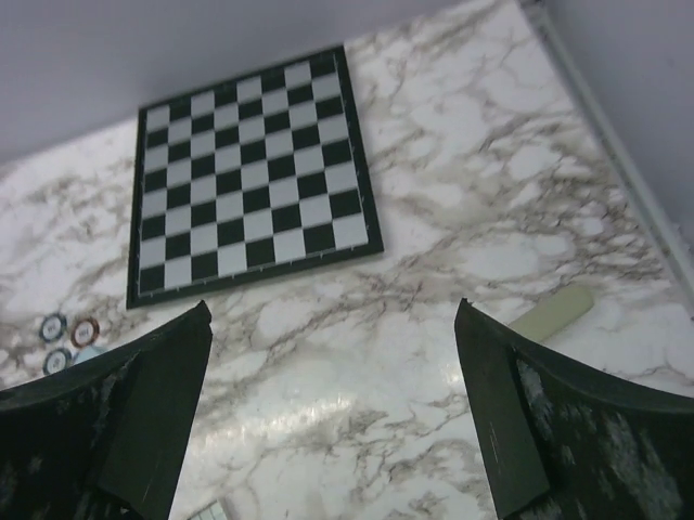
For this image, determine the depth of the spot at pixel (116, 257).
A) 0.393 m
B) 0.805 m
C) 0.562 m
C) 0.562 m
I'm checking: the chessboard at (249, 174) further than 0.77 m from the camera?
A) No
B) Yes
A) No
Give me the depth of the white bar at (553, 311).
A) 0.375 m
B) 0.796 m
A) 0.375 m
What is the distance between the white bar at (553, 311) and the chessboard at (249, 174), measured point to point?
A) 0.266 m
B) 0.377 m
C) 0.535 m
B) 0.377 m
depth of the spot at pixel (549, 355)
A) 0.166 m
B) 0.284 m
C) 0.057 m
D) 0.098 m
D) 0.098 m
